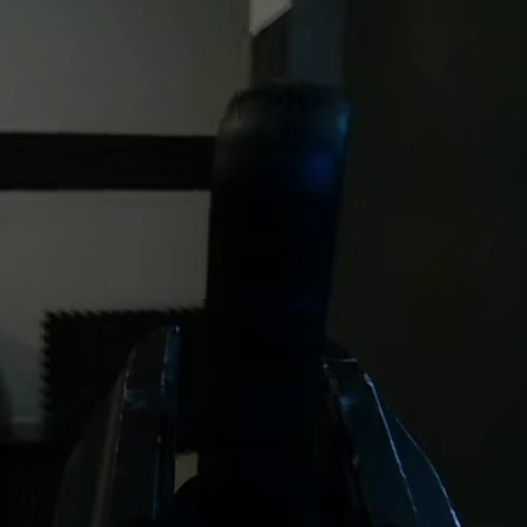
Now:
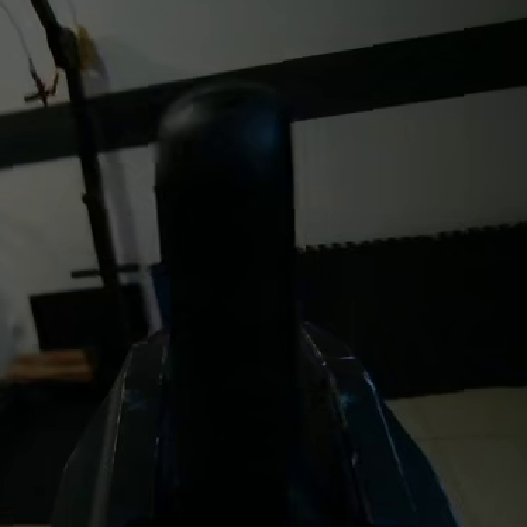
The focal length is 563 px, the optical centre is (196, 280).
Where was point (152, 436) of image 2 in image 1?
on the gripper
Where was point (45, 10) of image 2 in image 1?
out of view
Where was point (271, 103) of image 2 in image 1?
on the gripper
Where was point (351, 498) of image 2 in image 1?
on the gripper
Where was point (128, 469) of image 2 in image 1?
on the gripper
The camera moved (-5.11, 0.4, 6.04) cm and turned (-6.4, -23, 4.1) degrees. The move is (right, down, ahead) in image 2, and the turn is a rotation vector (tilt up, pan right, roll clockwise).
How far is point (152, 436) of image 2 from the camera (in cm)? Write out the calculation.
In image 1: it moves with the camera, so can't triangulate
Depth ≈ 7.1 cm
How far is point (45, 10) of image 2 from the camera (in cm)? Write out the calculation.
In image 1: out of view, so can't triangulate
Depth ≈ 157.1 cm
